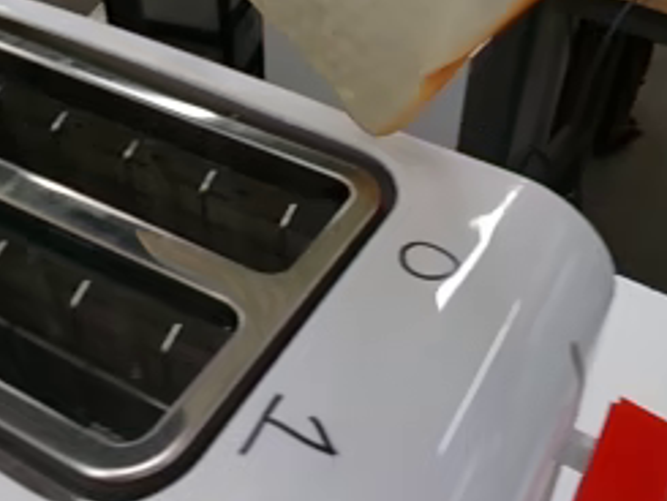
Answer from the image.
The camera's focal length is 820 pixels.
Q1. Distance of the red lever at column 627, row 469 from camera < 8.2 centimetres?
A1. No

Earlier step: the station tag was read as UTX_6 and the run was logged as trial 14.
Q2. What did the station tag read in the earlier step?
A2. UTX_6

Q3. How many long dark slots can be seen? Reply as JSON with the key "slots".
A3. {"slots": 2}

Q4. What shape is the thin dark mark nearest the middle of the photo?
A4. An oval ring

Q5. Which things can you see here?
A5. There is a white toaster with black markings, part of a slice of bread above it, and something flat and red at the lower right.

